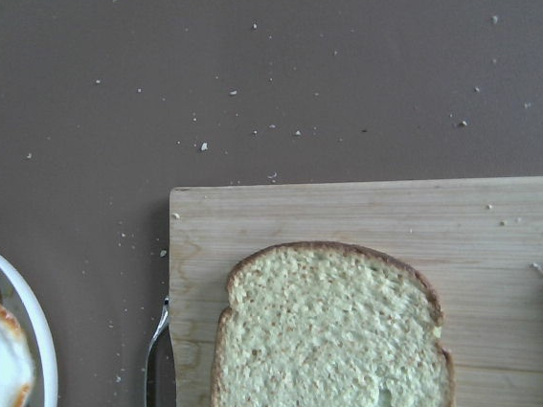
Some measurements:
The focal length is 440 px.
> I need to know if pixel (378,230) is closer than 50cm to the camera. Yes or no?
Yes.
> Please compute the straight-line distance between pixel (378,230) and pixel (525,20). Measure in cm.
12.8cm.
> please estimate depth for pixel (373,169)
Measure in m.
0.239m.
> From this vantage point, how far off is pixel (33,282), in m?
0.300m.
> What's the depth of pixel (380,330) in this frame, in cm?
19.9cm.
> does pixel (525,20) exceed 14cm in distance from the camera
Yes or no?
Yes.
